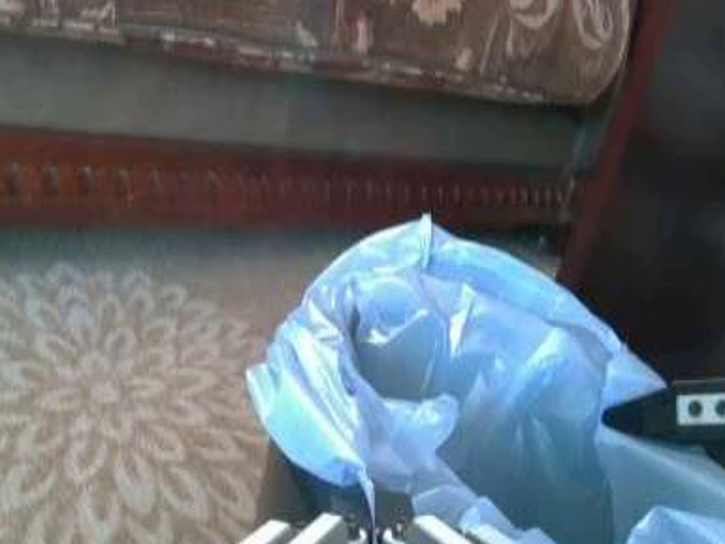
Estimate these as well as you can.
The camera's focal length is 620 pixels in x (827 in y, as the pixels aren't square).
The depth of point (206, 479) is 60 cm.
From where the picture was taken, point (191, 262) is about 90 cm away.
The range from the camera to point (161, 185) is 76 cm.
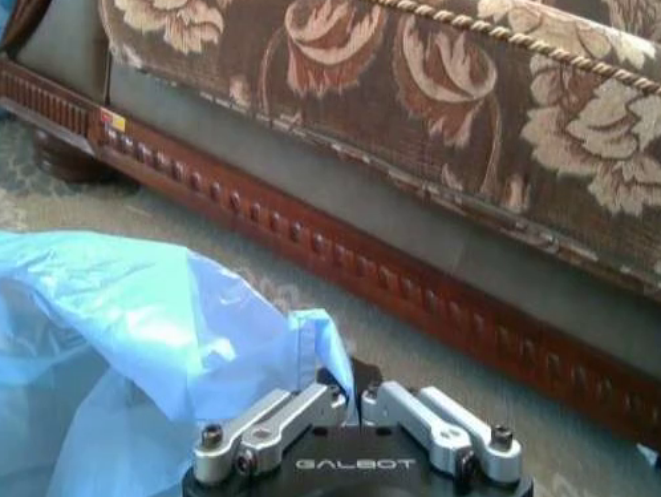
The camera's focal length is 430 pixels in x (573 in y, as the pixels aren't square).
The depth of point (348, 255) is 73 cm.
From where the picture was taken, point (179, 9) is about 61 cm away.
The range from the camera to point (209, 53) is 62 cm.
